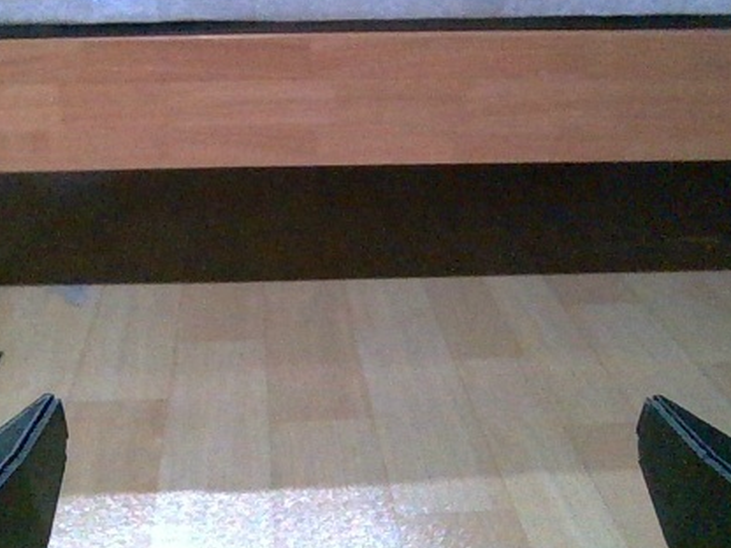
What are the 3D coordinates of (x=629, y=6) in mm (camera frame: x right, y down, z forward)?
(320, -327, 882)

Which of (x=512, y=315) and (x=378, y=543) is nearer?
(x=378, y=543)

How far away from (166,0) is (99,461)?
1.779ft

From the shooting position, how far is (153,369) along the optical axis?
0.917m

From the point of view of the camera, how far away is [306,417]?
86.9 centimetres

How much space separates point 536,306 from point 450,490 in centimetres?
39.7

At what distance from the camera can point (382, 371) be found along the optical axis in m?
0.951

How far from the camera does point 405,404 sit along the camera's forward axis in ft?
2.951

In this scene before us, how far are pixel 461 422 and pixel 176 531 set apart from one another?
36.5 centimetres

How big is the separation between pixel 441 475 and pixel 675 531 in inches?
28.77

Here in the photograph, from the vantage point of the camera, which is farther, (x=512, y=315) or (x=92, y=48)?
(x=512, y=315)

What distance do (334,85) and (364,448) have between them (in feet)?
1.419

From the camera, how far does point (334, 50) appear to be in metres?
0.817

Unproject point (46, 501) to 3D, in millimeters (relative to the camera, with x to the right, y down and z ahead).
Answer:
(-43, 31, 90)

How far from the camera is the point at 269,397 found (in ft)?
2.932

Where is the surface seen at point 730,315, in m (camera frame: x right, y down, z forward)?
(0.537, 0.061, 1.096)

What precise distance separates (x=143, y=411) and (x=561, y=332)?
59.5 cm

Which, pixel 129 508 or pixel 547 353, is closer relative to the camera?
pixel 129 508

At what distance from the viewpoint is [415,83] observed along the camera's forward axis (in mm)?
846

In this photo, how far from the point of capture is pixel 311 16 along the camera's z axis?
82.9 centimetres

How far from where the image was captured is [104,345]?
3.124 ft
